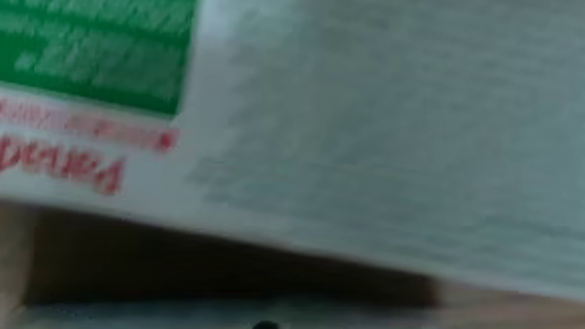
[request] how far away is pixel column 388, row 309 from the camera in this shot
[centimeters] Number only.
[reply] 11.6
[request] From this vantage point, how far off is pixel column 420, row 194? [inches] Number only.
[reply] 3.7
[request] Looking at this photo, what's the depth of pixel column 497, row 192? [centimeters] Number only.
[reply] 9.3
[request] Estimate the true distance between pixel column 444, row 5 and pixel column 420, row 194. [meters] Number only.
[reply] 0.026
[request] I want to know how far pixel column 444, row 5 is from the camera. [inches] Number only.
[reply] 3.4
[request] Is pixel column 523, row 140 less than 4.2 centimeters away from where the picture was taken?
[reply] No
